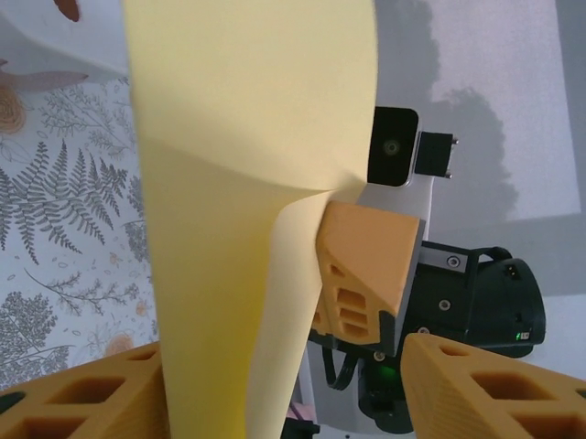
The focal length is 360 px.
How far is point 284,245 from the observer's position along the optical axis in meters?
0.09

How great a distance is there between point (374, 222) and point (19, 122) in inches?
11.71

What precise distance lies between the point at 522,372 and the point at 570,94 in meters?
0.81

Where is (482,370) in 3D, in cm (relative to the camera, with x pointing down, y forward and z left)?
(3.0, 7.0, -3.8)

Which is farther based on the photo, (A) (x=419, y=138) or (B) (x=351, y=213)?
(A) (x=419, y=138)

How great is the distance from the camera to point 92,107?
13.87 inches

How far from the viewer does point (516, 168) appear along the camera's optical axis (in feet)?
2.34

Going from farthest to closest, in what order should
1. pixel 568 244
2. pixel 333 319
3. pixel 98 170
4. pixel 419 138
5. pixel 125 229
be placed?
pixel 568 244, pixel 125 229, pixel 98 170, pixel 419 138, pixel 333 319

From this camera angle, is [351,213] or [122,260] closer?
[351,213]

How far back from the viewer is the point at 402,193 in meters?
0.19

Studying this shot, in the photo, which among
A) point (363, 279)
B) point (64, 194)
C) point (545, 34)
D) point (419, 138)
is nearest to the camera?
point (363, 279)

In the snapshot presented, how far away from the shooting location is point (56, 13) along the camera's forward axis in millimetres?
218

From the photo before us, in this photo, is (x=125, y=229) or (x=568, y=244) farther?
(x=568, y=244)

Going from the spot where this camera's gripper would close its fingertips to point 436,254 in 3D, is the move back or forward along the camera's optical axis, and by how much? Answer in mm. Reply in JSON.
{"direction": "forward", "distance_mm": 82}

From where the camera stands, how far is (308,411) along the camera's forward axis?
77.9 cm

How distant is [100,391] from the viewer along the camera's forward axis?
0.07 m

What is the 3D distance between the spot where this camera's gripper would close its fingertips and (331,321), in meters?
0.04

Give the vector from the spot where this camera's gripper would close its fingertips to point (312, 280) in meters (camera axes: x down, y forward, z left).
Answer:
(-0.017, 0.010, -0.005)

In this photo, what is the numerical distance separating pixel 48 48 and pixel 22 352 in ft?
0.69

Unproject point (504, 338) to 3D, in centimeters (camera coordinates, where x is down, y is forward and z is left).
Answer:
(7.1, 21.3, -12.8)

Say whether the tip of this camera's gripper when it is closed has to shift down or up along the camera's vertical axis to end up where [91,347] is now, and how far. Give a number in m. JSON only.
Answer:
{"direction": "down", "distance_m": 0.079}

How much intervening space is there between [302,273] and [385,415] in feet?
0.71

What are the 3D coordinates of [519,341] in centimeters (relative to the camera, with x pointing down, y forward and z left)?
(7.2, 21.2, -13.7)

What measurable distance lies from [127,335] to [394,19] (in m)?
0.74

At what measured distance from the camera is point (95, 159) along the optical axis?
350 mm

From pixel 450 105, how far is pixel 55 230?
2.328 ft

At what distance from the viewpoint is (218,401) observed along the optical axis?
0.226ft
